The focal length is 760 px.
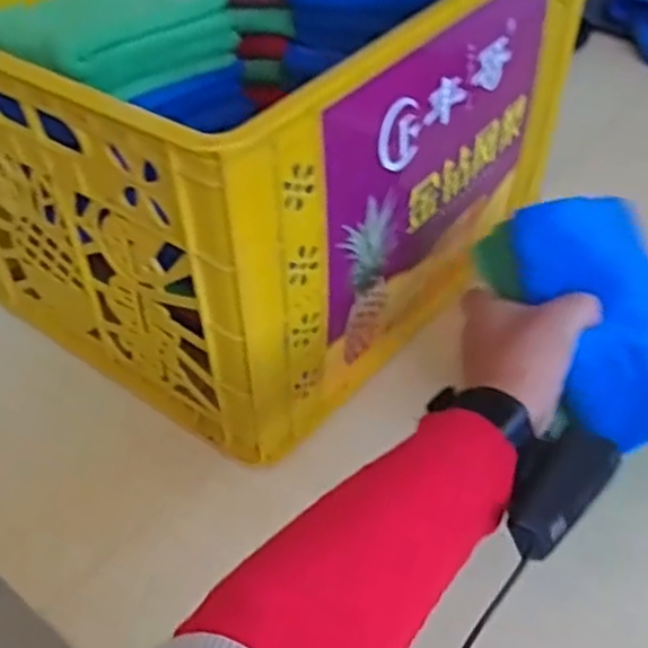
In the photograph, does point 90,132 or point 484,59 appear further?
point 484,59

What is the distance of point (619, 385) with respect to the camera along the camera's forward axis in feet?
1.589

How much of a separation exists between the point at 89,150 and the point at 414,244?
26.4cm

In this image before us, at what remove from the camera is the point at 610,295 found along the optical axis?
0.527 metres

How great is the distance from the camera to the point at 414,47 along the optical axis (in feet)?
1.664

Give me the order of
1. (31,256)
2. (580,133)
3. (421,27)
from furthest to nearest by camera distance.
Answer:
(580,133)
(31,256)
(421,27)

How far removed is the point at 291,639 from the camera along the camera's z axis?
30.2 centimetres

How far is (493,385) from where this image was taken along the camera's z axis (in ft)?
1.466

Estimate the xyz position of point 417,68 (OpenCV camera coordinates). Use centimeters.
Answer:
(6.1, -16.7, 53.2)

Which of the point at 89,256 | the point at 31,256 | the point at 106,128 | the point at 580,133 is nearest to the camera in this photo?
the point at 106,128

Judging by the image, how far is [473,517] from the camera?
1.225 ft

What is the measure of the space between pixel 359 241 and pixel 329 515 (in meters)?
0.262

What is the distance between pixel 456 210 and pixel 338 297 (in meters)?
0.161

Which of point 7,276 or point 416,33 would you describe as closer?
point 416,33

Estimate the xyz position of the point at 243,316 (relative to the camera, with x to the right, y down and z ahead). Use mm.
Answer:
(-53, -4, 498)

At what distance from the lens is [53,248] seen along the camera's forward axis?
0.652m

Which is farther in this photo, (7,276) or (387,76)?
(7,276)

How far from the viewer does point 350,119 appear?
1.602 feet

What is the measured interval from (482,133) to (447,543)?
40.0cm

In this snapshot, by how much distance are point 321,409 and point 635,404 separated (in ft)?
0.803

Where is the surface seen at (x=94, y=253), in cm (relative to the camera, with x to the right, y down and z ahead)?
(-18.0, -5.4, 59.8)

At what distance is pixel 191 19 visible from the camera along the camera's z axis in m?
0.640

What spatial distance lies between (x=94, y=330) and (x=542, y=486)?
43.3cm
